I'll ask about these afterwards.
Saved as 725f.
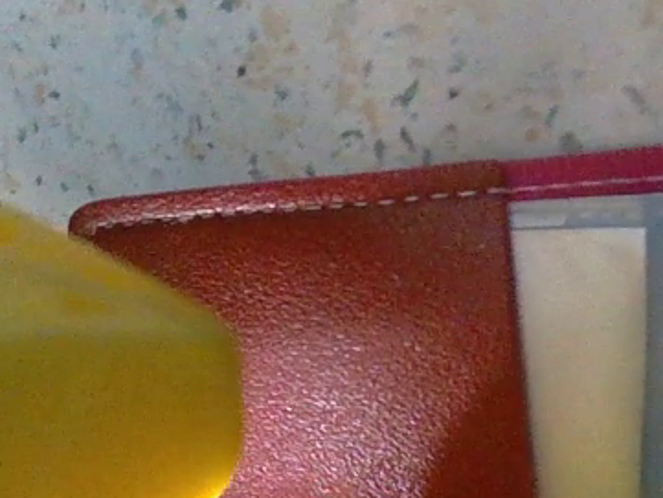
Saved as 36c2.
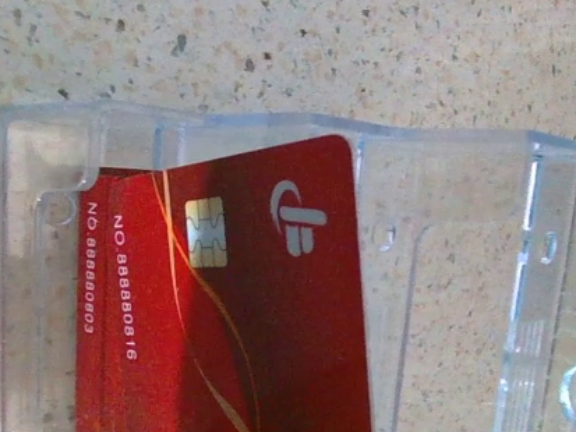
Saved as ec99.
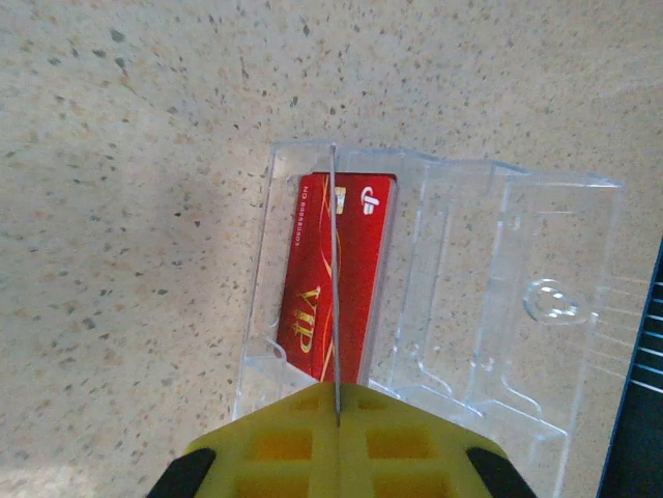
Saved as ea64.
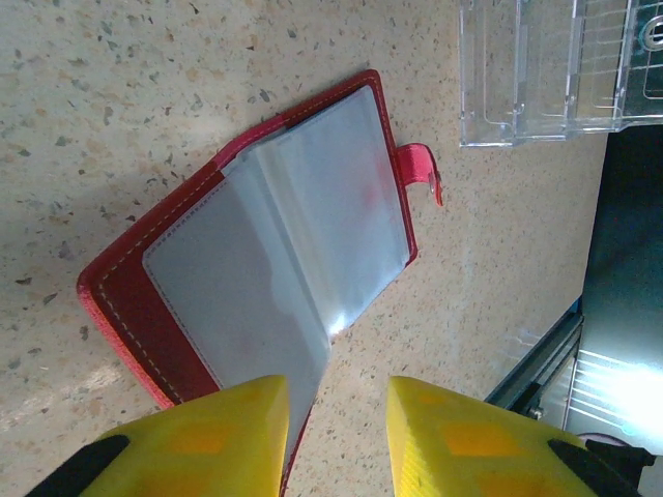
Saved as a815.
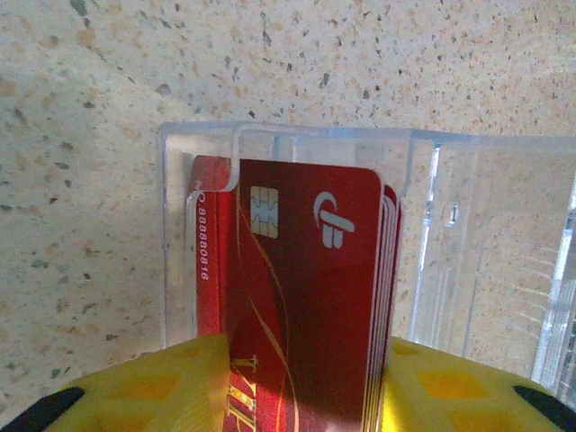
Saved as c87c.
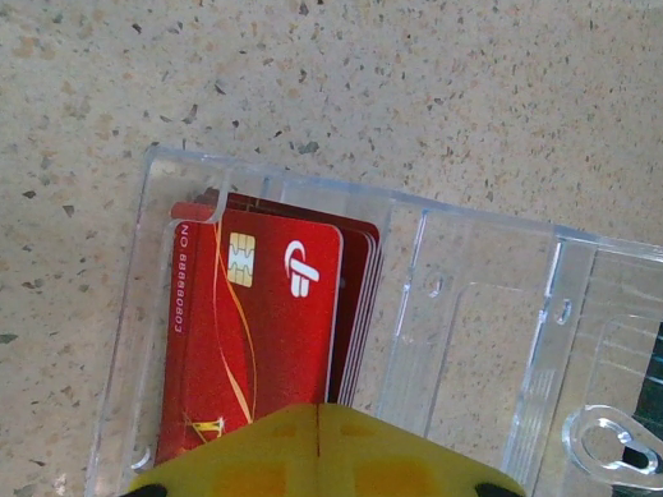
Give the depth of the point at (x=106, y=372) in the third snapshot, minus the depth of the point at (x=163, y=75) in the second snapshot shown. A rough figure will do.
3 cm

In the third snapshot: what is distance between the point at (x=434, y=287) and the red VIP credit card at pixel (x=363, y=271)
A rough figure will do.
11 cm

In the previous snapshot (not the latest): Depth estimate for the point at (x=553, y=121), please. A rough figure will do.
24 cm

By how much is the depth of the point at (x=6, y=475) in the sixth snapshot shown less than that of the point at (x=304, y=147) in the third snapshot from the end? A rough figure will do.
4 cm

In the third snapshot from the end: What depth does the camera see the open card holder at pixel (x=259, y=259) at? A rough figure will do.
13 cm

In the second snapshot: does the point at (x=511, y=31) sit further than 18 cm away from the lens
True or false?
true

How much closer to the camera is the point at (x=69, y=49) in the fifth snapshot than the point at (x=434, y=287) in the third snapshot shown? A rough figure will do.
17 cm

